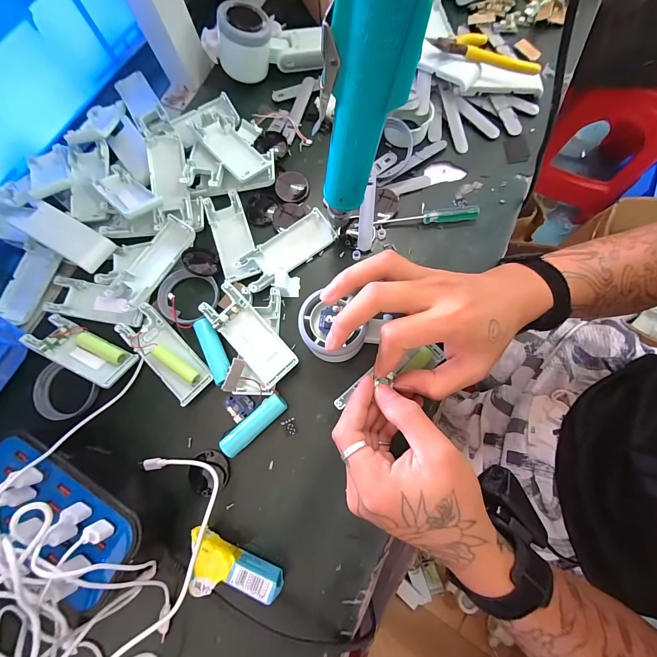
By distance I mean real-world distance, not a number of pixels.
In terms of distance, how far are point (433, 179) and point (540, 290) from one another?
0.539ft

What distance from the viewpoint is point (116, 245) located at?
0.331 metres

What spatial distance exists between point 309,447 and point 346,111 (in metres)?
0.261

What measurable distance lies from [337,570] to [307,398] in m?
0.143

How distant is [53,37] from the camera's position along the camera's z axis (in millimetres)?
344

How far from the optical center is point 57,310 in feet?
1.054

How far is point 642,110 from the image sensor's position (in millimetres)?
801

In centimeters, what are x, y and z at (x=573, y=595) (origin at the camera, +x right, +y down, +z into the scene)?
(18.4, 20.0, 23.4)

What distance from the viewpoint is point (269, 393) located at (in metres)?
0.289

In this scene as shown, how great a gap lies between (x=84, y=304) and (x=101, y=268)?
0.136 ft

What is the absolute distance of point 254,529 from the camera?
27.4 centimetres

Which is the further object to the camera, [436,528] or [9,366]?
[9,366]

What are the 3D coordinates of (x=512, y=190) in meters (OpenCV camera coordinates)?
(0.195, -0.146, 0.332)

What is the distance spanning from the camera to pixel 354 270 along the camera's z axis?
22.8 centimetres

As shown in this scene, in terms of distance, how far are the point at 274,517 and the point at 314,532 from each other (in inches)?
1.47

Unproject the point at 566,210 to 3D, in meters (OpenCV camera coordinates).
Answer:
(0.839, -0.416, 1.101)

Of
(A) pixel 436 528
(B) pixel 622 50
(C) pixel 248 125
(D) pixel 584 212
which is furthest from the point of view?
(D) pixel 584 212

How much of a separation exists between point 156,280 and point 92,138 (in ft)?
0.601

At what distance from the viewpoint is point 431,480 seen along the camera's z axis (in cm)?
20.6

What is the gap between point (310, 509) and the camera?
0.910 feet

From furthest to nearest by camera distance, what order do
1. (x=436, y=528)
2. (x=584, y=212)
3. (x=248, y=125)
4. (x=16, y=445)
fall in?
(x=584, y=212)
(x=248, y=125)
(x=16, y=445)
(x=436, y=528)

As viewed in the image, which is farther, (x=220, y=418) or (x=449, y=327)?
(x=220, y=418)

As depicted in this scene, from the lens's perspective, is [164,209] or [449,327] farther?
[164,209]
